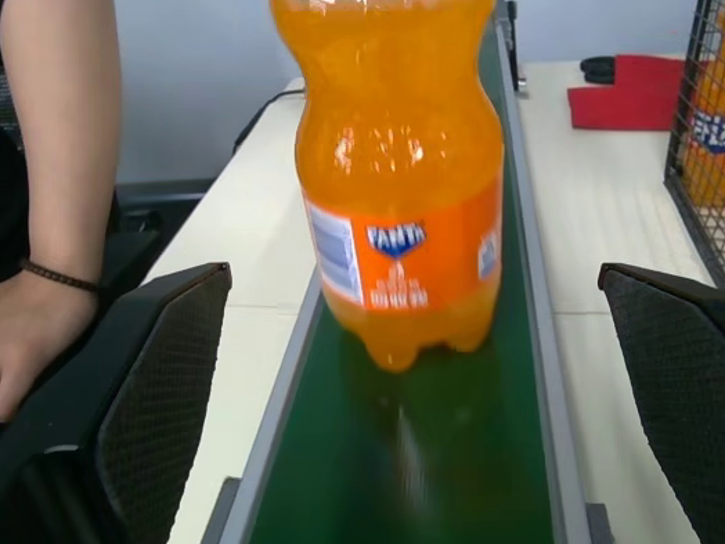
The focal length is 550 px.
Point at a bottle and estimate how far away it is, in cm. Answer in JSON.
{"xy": [401, 176], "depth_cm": 14.8}
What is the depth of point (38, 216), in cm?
42.6
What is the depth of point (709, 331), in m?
0.071
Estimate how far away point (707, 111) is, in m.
0.321
